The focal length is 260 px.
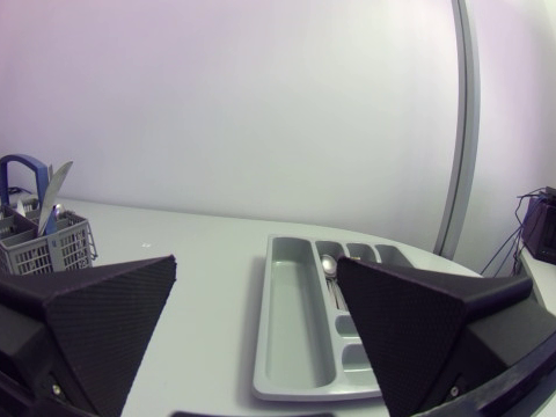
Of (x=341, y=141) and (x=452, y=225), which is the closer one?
(x=452, y=225)

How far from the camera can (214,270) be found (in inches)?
18.83

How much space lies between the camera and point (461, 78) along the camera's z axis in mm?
537

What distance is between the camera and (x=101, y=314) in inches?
2.18

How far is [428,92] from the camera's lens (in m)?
0.755

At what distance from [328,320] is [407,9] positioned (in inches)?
39.76

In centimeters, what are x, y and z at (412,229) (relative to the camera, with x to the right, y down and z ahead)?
(49.8, 8.3, 88.1)

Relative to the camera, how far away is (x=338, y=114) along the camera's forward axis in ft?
2.488

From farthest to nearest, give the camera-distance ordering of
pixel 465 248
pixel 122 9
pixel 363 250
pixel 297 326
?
pixel 465 248 → pixel 122 9 → pixel 363 250 → pixel 297 326

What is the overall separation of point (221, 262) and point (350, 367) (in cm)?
32.9

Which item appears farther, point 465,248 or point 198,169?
point 465,248

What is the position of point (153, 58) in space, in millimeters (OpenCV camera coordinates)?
(-386, -470, 662)

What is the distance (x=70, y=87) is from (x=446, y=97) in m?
1.374

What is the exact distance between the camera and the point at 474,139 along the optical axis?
1.788 feet

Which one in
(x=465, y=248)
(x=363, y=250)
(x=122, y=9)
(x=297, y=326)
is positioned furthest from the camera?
(x=465, y=248)

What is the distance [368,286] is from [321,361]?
24.3cm

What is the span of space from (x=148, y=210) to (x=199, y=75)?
44.7 centimetres

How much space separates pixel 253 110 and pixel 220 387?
70.0 cm

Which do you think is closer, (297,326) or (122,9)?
(297,326)

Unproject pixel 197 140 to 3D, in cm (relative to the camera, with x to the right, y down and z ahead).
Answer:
(-24.1, -20.3, 74.8)

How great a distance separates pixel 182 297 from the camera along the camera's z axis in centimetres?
37.7

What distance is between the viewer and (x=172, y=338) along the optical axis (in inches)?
11.28

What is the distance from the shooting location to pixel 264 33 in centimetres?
67.2
